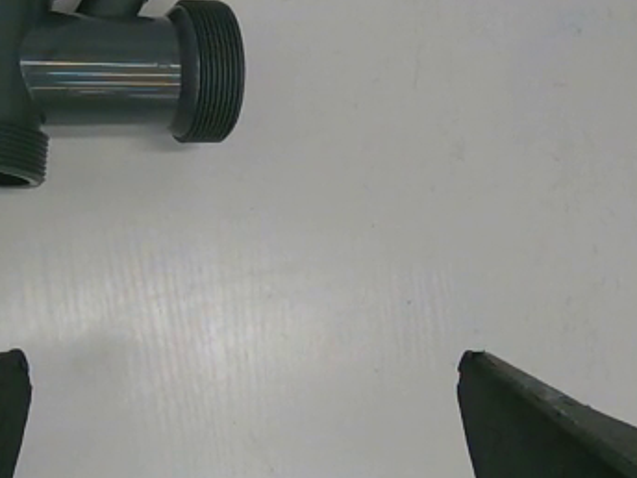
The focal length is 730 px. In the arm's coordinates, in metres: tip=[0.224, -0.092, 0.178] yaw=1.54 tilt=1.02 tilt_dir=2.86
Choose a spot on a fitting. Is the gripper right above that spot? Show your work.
Fitting: pixel (32, 30)
Going straight down, the gripper lands at: (87, 357)
Error right in the image ~ -0.032 m
Error up in the image ~ 0.115 m
Image right, in the arm's axes = (cos(yaw), sin(yaw)) = (cos(1.54), sin(1.54)) = (0.031, 1.000)
Image up, in the arm's axes = (-sin(yaw), cos(yaw)) = (-1.000, 0.031)
Move = error right * image right + error up * image up = -0.032 * (0.031, 1.000) + 0.115 * (-1.000, 0.031) = (-0.116, -0.028) m
Goal = tip + move = (0.224, -0.092) + (-0.116, -0.028) = (0.108, -0.120) m
Length of the move = sqrt((-0.116)**2 + (-0.028)**2) = 0.119 m
Lined up (within 0.02 m)? 0.119 >= 0.02, so no
